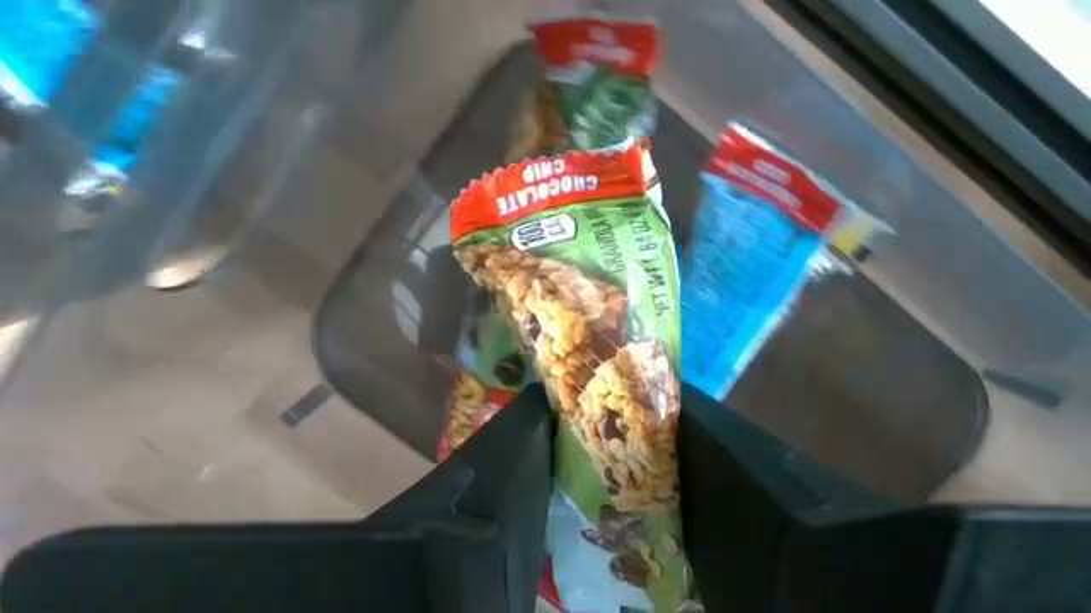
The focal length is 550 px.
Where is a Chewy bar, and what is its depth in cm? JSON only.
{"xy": [767, 211], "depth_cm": 12.6}
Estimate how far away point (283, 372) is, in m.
0.164
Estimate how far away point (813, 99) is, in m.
0.142
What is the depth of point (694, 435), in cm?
8.4
